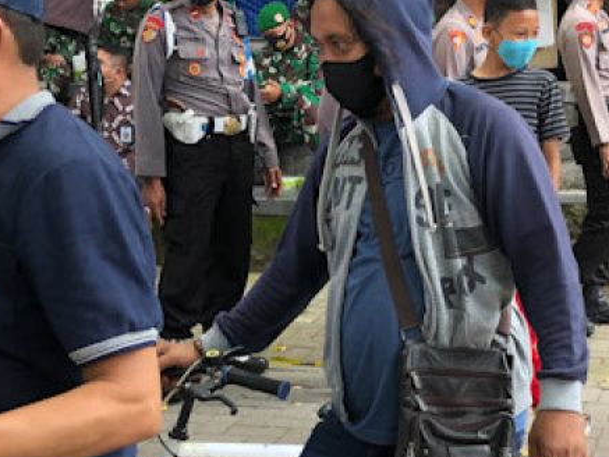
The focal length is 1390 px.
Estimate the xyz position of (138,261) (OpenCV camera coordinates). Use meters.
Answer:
(-0.25, 0.05, 2.17)

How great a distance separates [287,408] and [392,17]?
3921 millimetres

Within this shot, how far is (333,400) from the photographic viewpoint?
2.99m

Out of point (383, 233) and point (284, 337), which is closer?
point (383, 233)

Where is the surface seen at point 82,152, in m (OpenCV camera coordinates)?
(-0.34, -0.11, 2.19)

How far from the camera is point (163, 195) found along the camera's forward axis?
699 centimetres

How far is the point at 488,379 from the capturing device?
2.73 meters

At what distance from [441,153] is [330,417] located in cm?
67

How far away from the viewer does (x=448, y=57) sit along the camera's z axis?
6836mm

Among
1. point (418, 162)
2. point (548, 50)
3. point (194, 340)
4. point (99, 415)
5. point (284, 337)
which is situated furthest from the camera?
point (548, 50)

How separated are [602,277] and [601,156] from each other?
75 centimetres

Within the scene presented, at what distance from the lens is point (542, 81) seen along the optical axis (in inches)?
266

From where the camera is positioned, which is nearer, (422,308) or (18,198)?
(18,198)

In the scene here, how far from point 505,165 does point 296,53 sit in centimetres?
766

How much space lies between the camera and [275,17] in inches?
370

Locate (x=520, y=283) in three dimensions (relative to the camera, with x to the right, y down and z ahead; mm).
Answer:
(439, 111, 2802)

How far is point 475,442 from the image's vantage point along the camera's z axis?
2688 mm

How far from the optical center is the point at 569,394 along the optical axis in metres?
2.82

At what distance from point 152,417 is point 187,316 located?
5.00 meters

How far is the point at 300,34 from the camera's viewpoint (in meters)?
10.4

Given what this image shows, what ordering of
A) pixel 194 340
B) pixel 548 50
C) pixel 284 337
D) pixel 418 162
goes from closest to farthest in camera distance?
pixel 418 162, pixel 194 340, pixel 284 337, pixel 548 50

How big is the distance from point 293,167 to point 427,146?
8.66 meters

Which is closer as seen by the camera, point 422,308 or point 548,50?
point 422,308
